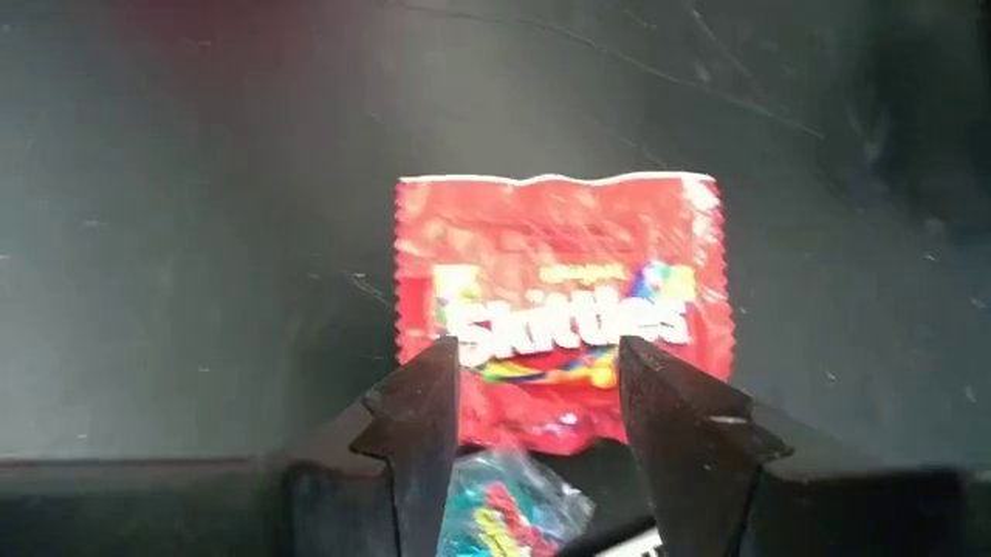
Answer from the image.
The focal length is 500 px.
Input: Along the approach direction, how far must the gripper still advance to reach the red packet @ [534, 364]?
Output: about 11 millimetres
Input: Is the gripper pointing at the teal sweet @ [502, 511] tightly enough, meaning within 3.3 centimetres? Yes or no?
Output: no
